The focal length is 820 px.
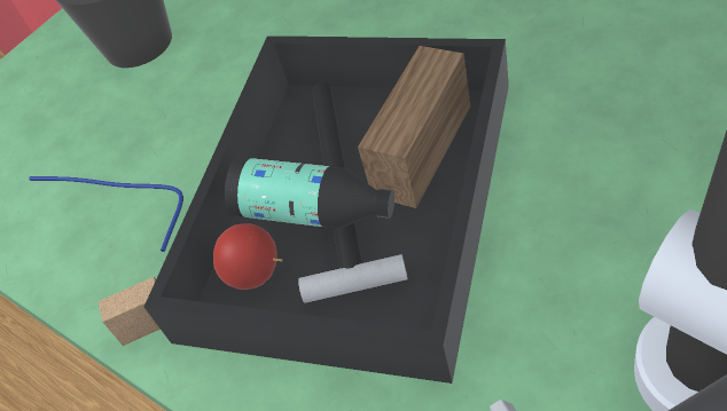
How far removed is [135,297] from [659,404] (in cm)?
51.3

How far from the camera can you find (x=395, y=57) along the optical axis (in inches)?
39.19

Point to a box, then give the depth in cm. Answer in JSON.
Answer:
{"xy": [129, 313], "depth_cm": 84.2}

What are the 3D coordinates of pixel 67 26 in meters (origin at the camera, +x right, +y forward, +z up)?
(-0.459, 1.265, 0.277)

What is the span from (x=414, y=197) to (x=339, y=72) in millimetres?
229

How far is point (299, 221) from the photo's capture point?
863 mm

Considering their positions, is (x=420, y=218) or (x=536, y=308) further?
(x=420, y=218)

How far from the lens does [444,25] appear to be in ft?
3.603

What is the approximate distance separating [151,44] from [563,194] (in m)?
0.615

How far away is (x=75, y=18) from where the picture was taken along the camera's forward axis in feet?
3.599

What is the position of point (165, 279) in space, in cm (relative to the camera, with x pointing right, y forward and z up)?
(-19.8, 82.4, -7.5)

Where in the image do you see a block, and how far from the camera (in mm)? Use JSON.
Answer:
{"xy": [416, 125], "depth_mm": 872}

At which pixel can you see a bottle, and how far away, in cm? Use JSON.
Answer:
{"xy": [302, 194], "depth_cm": 84.4}

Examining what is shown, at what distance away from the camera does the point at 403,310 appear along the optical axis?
0.834m

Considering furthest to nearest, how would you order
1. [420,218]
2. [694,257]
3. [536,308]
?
[420,218], [536,308], [694,257]

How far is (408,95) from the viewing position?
903 mm

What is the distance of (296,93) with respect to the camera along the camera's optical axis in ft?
3.499

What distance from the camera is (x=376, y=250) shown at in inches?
34.93

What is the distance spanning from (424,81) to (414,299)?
245 mm
